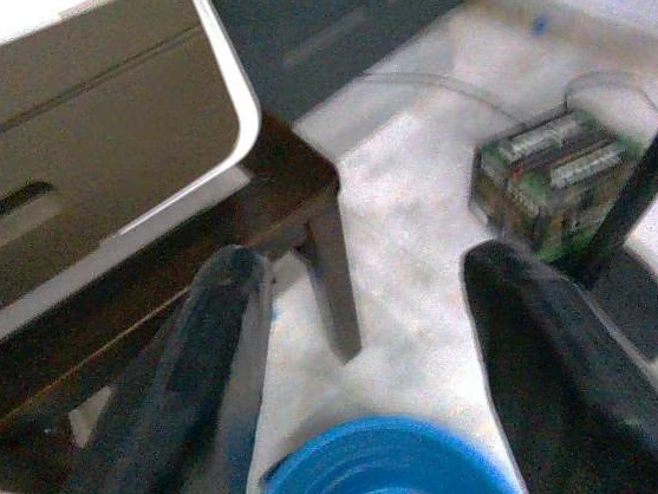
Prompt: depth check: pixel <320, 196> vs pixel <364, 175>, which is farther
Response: pixel <364, 175>

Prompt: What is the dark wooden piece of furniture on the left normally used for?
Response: Holding things up off the floor

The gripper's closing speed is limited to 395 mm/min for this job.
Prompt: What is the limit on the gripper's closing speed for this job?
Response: The gripper's closing speed is limited to 395 mm/min.

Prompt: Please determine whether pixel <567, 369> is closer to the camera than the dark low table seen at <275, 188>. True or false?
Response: True

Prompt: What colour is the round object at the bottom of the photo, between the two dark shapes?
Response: Blue

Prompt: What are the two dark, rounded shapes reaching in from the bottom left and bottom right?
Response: The gripper's fingers

